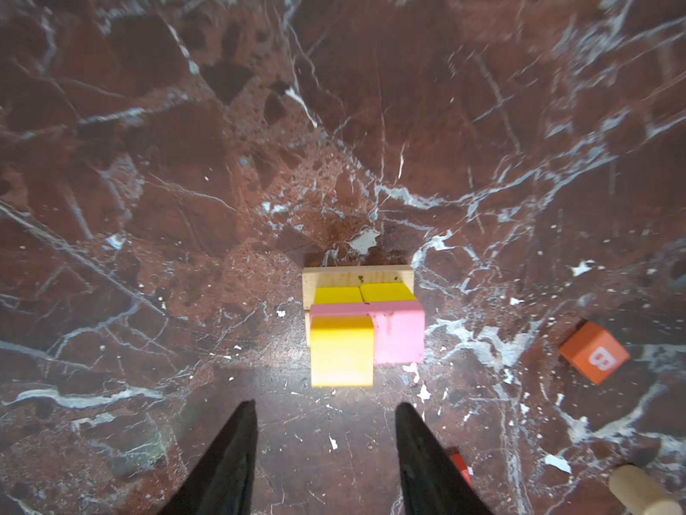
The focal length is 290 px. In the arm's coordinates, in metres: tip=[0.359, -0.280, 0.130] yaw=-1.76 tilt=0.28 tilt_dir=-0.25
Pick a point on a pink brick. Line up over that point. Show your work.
Pink brick: pixel (398, 331)
Spot straight below the gripper: (325, 353)
Gap right in the picture ≈ 0.038 m
Gap up in the picture ≈ 0.003 m
Picture right, in the arm's axes = (cos(yaw), sin(yaw)) = (cos(-1.76), sin(-1.76)) = (-0.188, -0.982)
Picture up, in the arm's axes = (-sin(yaw), cos(yaw)) = (0.982, -0.188)
Move = gap right × picture right + gap up × picture up = 0.038 × (-0.188, -0.982) + 0.003 × (0.982, -0.188) = (-0.004, -0.038) m
Target = tip + move = (0.359, -0.280) + (-0.004, -0.038) = (0.355, -0.318) m
Length of the move = √((-0.004)² + (-0.038)²) = 0.038 m
Already lined up (within 0.02 m)? 0.038 ≥ 0.02, so no
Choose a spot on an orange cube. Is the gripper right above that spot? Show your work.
Orange cube: pixel (595, 352)
Spot straight below the gripper: (325, 353)
Gap right in the picture ≈ 0.194 m
Gap up in the picture ≈ -0.033 m
Picture right, in the arm's axes = (cos(yaw), sin(yaw)) = (cos(-1.76), sin(-1.76)) = (-0.188, -0.982)
Picture up, in the arm's axes = (-sin(yaw), cos(yaw)) = (0.982, -0.188)
Move = gap right × picture right + gap up × picture up = 0.194 × (-0.188, -0.982) + (-0.033) × (0.982, -0.188) = (-0.069, -0.184) m
Target = tip + move = (0.359, -0.280) + (-0.069, -0.184) = (0.290, -0.464) m
Length of the move = √((-0.069)² + (-0.184)²) = 0.197 m
Lined up (within 0.02 m)? 0.197 ≥ 0.02, so no
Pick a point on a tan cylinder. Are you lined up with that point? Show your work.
Tan cylinder: pixel (642, 490)
Spot straight below the gripper: (325, 353)
Gap right in the picture ≈ 0.249 m
Gap up in the picture ≈ -0.143 m
Picture right, in the arm's axes = (cos(yaw), sin(yaw)) = (cos(-1.76), sin(-1.76)) = (-0.188, -0.982)
Picture up, in the arm's axes = (-sin(yaw), cos(yaw)) = (0.982, -0.188)
Move = gap right × picture right + gap up × picture up = 0.249 × (-0.188, -0.982) + (-0.143) × (0.982, -0.188) = (-0.187, -0.218) m
Target = tip + move = (0.359, -0.280) + (-0.187, -0.218) = (0.172, -0.498) m
Length of the move = √((-0.187)² + (-0.218)²) = 0.287 m
Lined up (within 0.02 m)? 0.287 ≥ 0.02, so no
